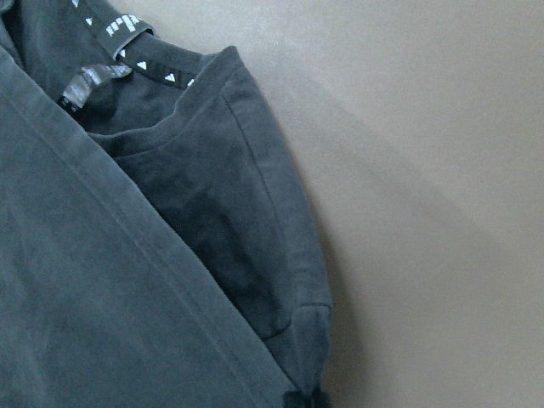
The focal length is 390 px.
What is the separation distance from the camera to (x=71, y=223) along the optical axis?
236 millimetres

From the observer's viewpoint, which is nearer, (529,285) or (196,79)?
(529,285)

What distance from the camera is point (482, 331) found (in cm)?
18.6

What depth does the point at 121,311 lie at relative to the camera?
0.220 m

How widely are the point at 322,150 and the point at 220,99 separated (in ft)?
0.209

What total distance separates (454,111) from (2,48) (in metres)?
0.281

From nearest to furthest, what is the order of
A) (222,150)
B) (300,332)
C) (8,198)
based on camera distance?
1. (300,332)
2. (222,150)
3. (8,198)

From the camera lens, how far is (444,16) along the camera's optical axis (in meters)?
0.206

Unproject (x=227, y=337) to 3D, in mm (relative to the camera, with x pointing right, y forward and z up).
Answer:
(-22, 192, -66)

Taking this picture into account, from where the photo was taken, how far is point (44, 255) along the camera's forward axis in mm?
243

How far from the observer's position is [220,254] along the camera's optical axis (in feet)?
0.718

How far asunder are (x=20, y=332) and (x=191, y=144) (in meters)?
0.164

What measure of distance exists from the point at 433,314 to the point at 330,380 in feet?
0.202

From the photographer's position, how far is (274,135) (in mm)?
214

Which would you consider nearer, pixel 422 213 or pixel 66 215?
pixel 422 213

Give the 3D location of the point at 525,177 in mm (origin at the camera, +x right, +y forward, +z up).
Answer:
(121, 188, 12)

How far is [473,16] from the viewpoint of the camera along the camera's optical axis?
0.664 ft

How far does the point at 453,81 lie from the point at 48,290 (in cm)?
26.1

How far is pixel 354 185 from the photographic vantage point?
207 millimetres

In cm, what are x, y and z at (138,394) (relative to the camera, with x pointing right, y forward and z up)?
(-7.4, 21.6, -10.6)

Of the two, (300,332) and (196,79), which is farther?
(196,79)

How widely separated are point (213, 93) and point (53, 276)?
0.148m

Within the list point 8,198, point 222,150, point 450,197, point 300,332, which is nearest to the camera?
point 300,332
